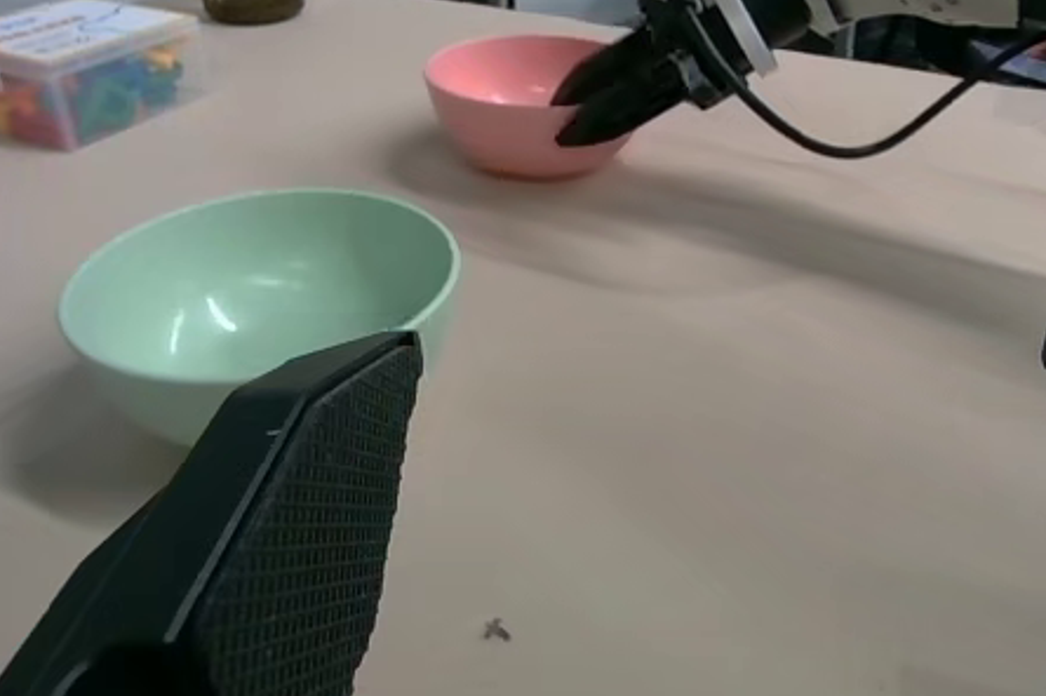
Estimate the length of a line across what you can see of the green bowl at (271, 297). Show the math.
True size: about 12.5 cm
Endpoints: (85, 361), (450, 236)
Size in the image = sqrt((450 - 85)^2 + (361 - 236)^2) = 386 px
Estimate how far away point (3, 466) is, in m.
0.309
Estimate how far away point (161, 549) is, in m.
0.061
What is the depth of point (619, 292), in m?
0.421
